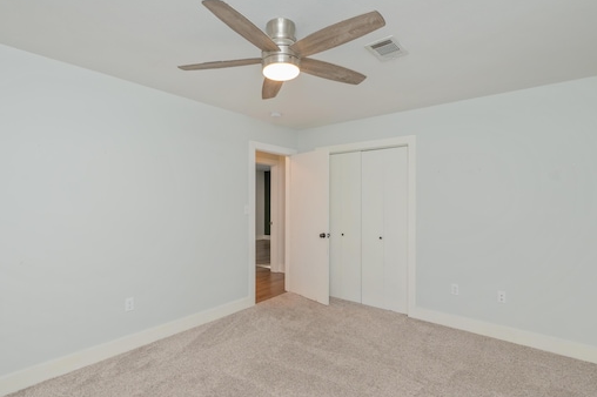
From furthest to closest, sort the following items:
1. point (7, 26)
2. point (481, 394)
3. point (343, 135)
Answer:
point (343, 135) > point (481, 394) > point (7, 26)

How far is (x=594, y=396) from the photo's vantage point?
2.33 meters

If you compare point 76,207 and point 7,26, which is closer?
point 7,26

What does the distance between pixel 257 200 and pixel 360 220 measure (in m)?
6.24

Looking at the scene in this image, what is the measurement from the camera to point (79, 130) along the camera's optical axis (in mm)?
2542

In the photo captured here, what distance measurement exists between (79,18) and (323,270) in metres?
3.53

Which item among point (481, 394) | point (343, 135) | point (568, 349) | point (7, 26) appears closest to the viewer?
point (7, 26)

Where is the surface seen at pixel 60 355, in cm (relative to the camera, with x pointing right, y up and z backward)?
(-183, -120, -247)

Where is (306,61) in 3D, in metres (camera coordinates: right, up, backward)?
(0.04, 0.78, -1.82)

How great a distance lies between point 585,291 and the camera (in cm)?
284

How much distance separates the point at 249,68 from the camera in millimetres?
2512

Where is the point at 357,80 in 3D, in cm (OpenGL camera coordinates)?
(37, 75, -204)

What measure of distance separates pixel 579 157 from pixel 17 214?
448 cm

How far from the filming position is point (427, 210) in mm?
3672

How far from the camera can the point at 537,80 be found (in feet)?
9.31

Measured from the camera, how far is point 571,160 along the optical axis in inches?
113

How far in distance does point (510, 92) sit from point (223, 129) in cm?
296

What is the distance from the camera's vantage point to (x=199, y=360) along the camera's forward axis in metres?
2.72

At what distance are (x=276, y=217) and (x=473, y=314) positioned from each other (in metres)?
3.42

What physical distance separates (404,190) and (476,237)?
3.00 ft

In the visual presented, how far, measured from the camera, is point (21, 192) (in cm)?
226

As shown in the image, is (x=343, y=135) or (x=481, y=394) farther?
(x=343, y=135)

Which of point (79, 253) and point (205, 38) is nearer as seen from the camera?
point (205, 38)
